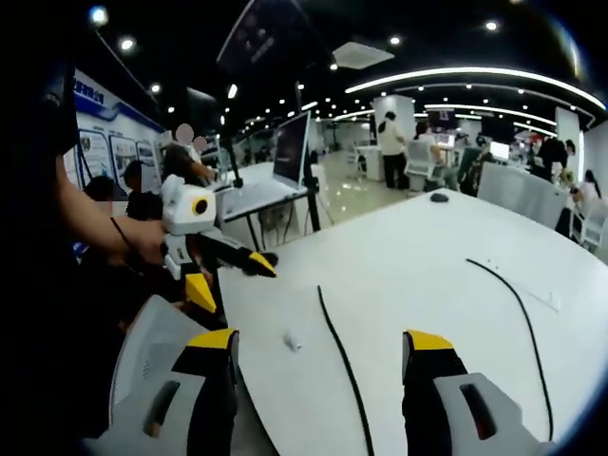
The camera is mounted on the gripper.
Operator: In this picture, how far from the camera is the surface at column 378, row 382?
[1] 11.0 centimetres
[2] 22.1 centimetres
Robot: [2]
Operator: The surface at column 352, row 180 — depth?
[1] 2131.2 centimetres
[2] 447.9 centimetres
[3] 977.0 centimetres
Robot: [2]
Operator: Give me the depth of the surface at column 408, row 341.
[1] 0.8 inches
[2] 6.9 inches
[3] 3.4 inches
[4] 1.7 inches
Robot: [3]
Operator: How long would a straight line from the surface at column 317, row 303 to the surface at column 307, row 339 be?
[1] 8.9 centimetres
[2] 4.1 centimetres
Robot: [1]
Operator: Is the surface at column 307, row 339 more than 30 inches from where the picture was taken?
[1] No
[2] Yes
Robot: [1]
